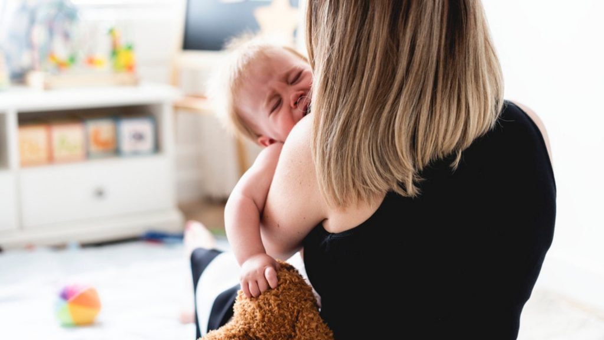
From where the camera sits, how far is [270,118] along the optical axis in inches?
49.2

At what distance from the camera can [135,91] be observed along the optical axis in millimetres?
2494

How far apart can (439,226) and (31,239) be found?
1.81 metres

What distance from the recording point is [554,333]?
1623mm

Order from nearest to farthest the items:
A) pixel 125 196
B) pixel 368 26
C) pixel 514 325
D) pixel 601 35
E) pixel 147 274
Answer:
pixel 368 26 → pixel 514 325 → pixel 601 35 → pixel 147 274 → pixel 125 196

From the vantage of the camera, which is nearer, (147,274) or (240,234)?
(240,234)

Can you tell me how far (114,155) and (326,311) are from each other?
166cm

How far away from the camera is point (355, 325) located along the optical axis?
1009mm

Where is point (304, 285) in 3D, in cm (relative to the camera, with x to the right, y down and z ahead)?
(0, 18, 104)

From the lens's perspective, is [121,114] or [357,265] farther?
[121,114]

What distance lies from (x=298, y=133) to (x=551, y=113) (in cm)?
117

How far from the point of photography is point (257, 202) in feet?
3.57

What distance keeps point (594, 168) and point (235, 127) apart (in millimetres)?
1021

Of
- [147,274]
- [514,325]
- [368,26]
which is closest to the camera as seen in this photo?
[368,26]

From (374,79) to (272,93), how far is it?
0.41 meters

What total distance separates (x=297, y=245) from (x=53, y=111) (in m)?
1.84

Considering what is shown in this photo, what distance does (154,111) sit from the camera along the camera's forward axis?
2564 mm

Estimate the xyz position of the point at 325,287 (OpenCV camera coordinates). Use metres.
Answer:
(0.04, 0.18, 1.00)

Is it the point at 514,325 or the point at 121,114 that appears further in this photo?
the point at 121,114

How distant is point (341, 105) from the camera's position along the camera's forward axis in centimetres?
87

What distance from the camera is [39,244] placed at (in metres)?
2.31

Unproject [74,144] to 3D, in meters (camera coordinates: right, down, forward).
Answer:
(-0.83, -0.09, 2.39)

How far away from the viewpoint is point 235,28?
104 inches
